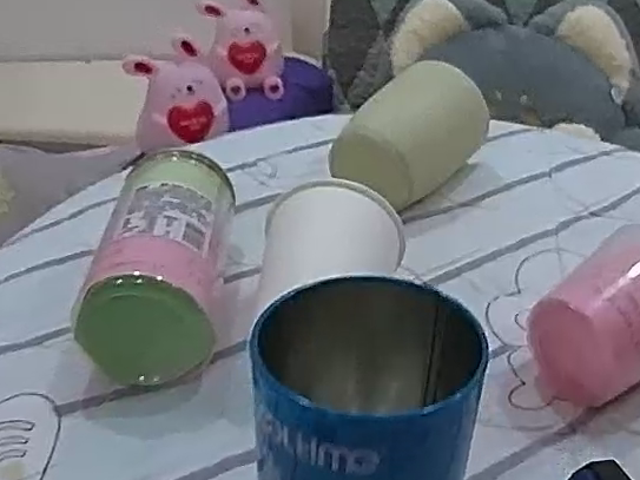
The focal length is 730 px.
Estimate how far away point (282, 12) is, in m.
1.402
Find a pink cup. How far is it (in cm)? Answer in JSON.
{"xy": [624, 315], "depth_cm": 28.0}
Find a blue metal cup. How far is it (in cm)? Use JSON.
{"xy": [368, 368], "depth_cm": 23.3}
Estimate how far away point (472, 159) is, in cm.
51.4
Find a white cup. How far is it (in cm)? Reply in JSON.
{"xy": [329, 230], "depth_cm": 33.7}
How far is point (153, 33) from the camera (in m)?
1.543
